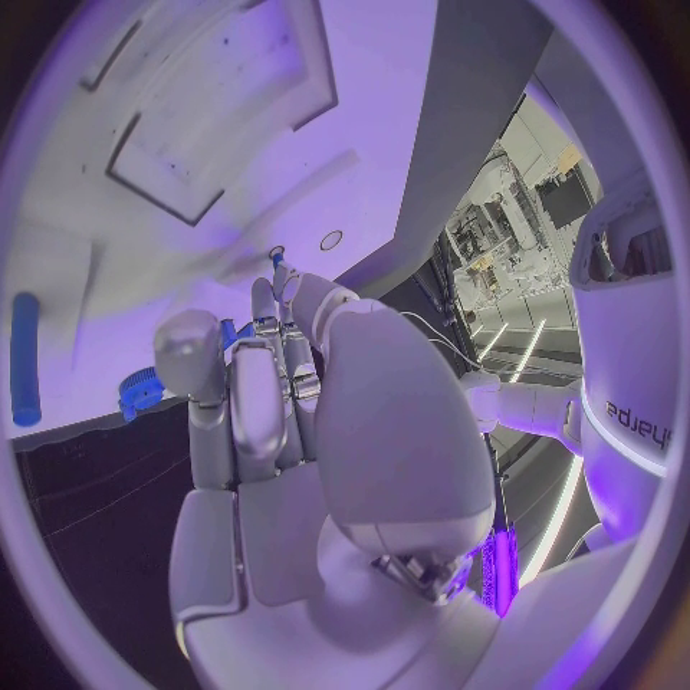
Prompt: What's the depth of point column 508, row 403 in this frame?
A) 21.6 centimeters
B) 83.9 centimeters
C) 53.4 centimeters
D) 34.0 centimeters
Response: D

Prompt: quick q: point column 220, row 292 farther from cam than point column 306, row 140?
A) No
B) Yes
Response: B

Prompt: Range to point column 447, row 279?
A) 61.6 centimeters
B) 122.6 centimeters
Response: A

